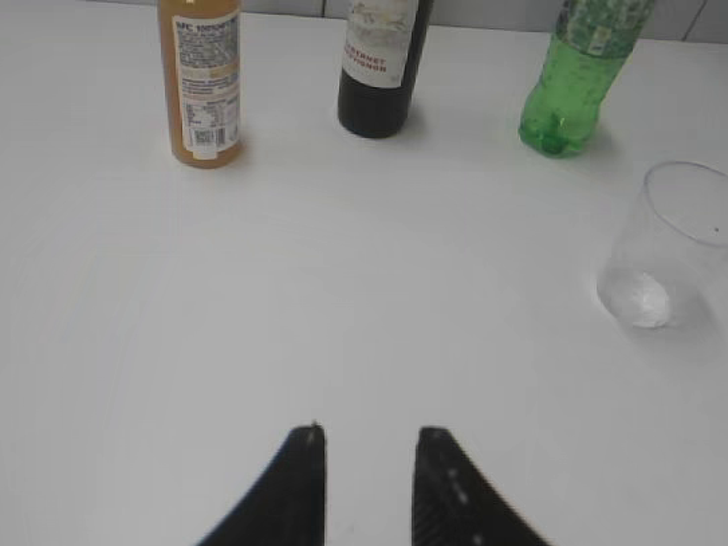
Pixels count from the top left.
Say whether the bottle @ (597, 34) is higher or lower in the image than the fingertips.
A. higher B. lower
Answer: A.
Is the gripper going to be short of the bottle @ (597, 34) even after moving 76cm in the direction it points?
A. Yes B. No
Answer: B.
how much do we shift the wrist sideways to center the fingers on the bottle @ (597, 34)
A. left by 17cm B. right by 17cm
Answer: B.
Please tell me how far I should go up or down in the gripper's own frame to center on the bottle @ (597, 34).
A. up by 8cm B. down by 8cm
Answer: A.
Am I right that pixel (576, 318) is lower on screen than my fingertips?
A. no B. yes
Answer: A.
